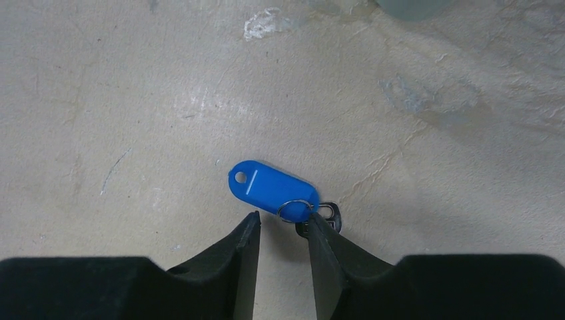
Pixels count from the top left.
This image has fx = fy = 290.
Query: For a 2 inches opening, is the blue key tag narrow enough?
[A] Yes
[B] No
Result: A
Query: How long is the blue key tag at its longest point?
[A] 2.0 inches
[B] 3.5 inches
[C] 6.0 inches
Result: A
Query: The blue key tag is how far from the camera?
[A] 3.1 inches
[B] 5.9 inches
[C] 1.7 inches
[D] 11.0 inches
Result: B
